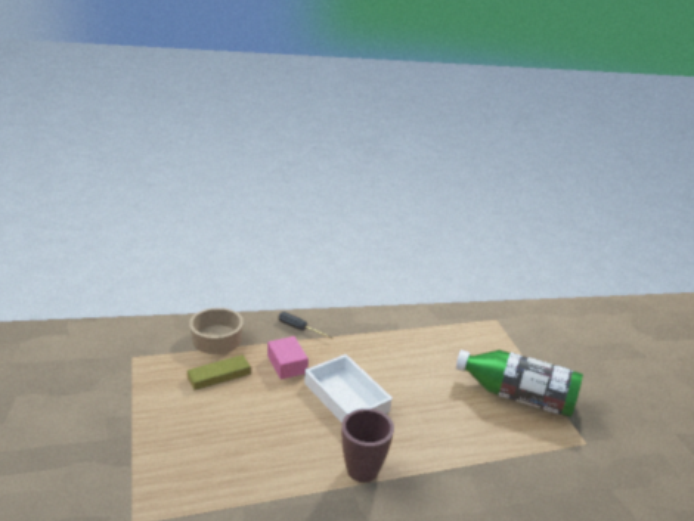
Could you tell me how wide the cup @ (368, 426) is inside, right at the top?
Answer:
5.5 cm
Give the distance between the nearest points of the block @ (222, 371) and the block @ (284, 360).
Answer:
3.5 cm
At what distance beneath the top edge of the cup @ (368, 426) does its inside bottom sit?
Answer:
7.4 cm
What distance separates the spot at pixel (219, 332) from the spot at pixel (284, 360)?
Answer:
14.4 cm
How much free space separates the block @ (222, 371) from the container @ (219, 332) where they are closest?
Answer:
3.0 cm
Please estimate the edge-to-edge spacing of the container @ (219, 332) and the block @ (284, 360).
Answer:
4.9 cm
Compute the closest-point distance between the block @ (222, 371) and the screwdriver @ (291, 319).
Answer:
10.9 cm
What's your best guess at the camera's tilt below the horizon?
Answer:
31°
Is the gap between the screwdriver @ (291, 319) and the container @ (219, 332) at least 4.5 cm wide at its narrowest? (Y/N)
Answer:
Y
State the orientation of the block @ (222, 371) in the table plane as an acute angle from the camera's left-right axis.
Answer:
29°
